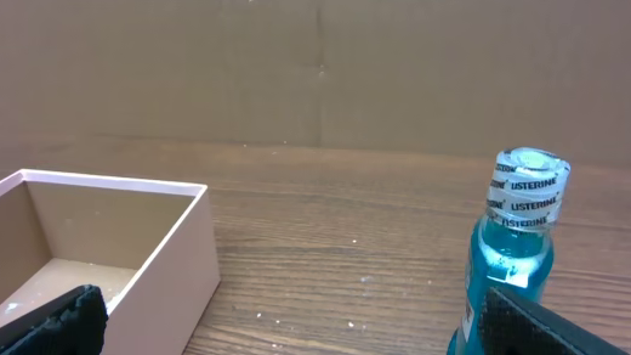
How far does the blue mouthwash bottle located at (509, 275) lie from the point of view of this shot?
19.3 centimeters.
Now determine: the spot at (137, 297) or the spot at (24, 55), which is farther from the camera?
The spot at (24, 55).
Going by depth from the camera, is the spot at (435, 235) the nearer one relative to the spot at (573, 90)?
Yep.
Camera-to-spot at (199, 5) range?
56.4 centimeters.
